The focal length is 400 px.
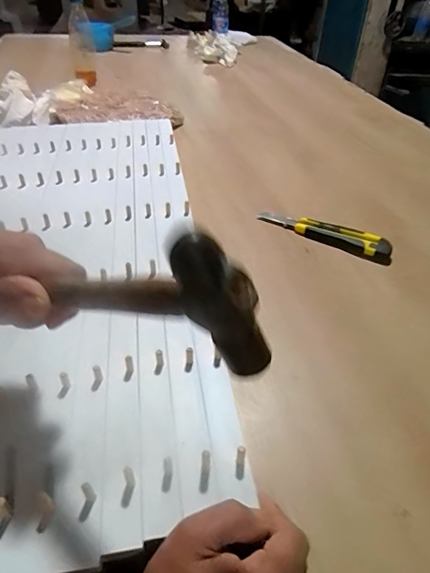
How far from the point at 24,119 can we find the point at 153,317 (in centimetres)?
69.0

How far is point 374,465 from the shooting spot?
33.5cm

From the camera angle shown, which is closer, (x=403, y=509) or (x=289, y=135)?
(x=403, y=509)

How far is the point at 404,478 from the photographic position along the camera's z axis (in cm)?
32.5

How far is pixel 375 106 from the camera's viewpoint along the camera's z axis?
1141 mm

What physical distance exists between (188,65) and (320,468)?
1.53 m

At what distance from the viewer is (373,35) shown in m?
2.08

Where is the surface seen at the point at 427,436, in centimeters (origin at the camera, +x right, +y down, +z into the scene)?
(18.6, 13.2, 35.1)

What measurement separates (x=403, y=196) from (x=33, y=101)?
80.4 cm

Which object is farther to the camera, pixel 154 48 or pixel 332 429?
pixel 154 48

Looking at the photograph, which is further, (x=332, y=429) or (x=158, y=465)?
(x=332, y=429)

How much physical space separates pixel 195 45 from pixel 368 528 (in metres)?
1.70

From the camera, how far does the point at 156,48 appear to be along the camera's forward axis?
62.70 inches

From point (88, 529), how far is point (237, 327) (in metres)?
0.18

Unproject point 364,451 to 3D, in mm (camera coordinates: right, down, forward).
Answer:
(128, 142, 344)

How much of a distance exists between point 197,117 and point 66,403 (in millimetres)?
834

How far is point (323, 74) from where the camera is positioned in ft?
4.52

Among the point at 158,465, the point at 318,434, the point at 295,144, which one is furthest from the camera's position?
the point at 295,144

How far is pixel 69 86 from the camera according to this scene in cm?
100.1

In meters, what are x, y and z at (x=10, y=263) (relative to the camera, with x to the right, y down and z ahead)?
(-0.121, -0.014, 0.237)

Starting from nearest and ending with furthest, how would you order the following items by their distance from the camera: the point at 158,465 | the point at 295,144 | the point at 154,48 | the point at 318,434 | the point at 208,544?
the point at 208,544 → the point at 158,465 → the point at 318,434 → the point at 295,144 → the point at 154,48

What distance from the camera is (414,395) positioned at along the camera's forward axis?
384mm

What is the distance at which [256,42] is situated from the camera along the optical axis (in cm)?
171.5
